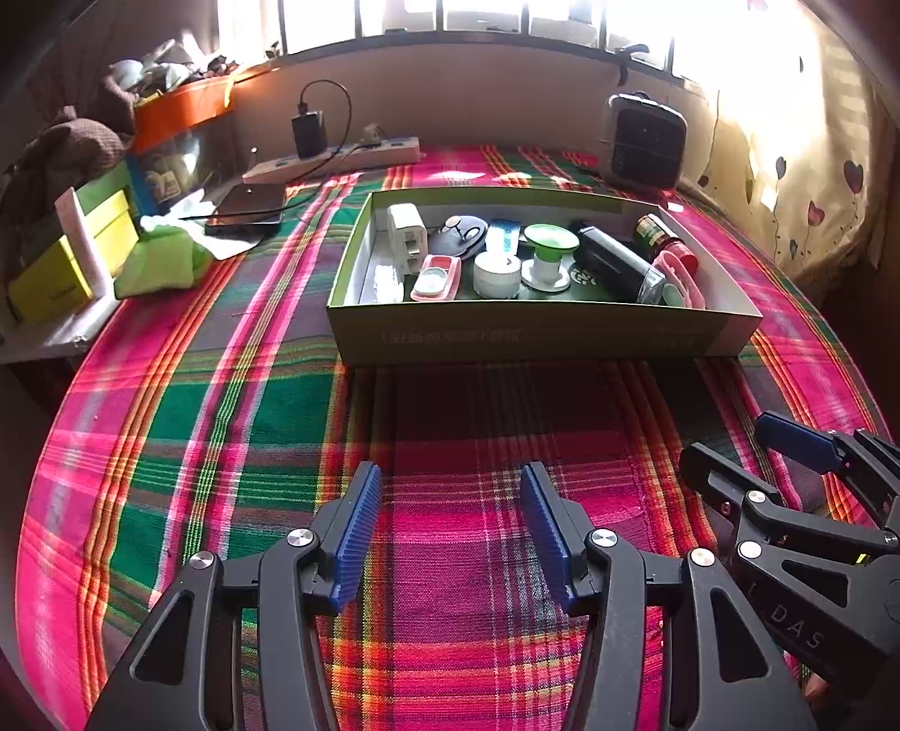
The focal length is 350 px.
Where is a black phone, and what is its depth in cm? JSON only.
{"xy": [247, 207], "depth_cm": 27.1}
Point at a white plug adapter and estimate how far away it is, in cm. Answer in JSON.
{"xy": [406, 237], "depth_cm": 18.8}
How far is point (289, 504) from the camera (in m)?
0.119
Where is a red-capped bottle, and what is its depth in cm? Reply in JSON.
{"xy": [667, 243], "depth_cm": 20.0}
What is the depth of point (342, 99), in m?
0.427
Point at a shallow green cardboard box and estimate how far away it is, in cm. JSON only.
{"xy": [534, 337], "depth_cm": 14.9}
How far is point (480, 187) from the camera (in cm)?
22.7
